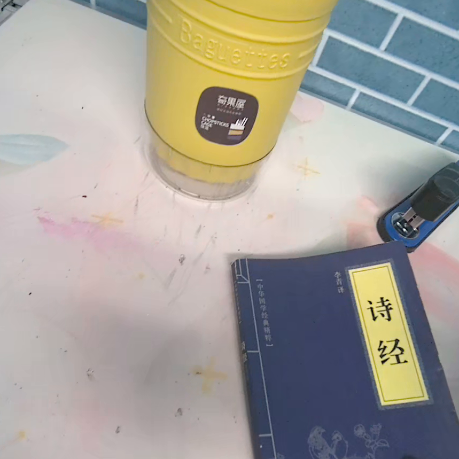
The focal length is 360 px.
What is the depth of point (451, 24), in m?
0.36
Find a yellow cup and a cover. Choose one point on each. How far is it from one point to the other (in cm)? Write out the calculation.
Yellow cup: at (234, 37), depth ≈ 19.0 cm
Cover: at (348, 393), depth ≈ 23.7 cm
Offset in the image plane ≈ 20.7 cm
Depth offset = 23.7 − 19.0 = 4.7 cm
Straight-line distance = √(offset in the image plane² + depth offset²) = √(20.7² + 4.7²) = 21.2 cm
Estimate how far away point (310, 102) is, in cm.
40.4
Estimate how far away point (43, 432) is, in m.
0.20
